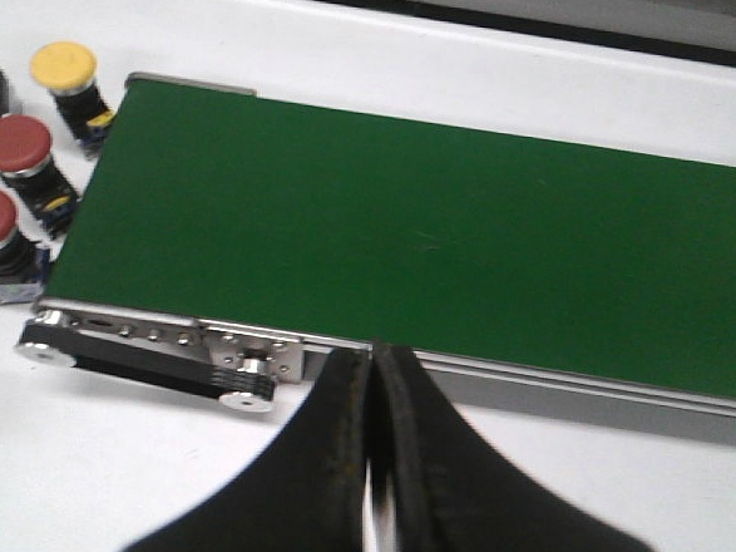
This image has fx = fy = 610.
From where the picture was taken, the point at (x=120, y=137) is about 34.8 cm away.
From where the picture was taken, the point at (x=144, y=162) is about 34.2 cm away.
From where the picture was taken, the point at (x=680, y=182) is about 36.9 cm away.
